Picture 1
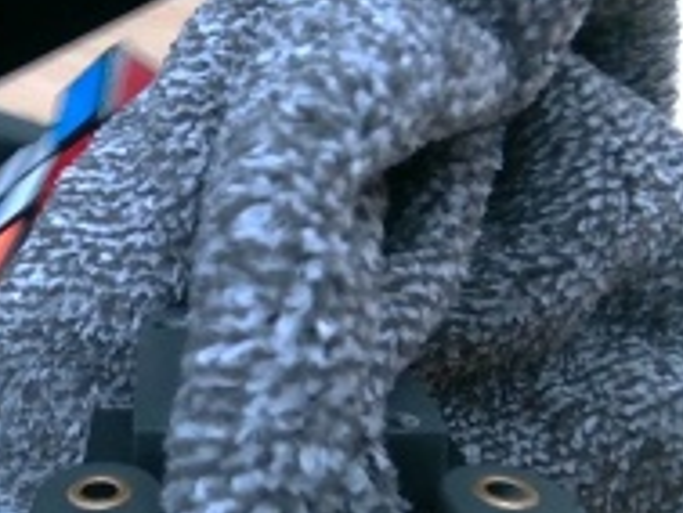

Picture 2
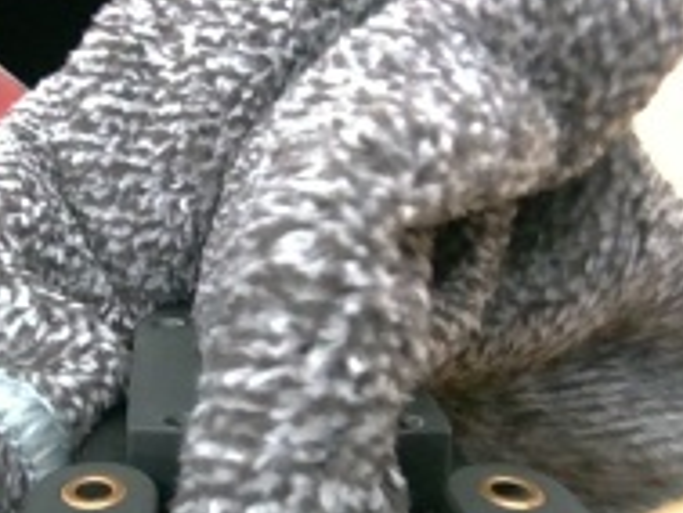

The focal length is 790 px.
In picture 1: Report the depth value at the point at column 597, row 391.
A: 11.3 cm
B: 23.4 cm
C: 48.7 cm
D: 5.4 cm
A
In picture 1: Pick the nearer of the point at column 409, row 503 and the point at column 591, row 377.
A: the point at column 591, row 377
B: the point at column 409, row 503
B
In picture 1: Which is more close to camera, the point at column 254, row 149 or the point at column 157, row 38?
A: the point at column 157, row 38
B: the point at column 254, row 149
B
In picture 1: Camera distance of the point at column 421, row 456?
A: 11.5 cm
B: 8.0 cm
B
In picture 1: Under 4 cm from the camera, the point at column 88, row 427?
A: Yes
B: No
B
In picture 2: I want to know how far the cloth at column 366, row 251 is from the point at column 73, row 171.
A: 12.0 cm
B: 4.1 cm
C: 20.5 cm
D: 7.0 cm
B
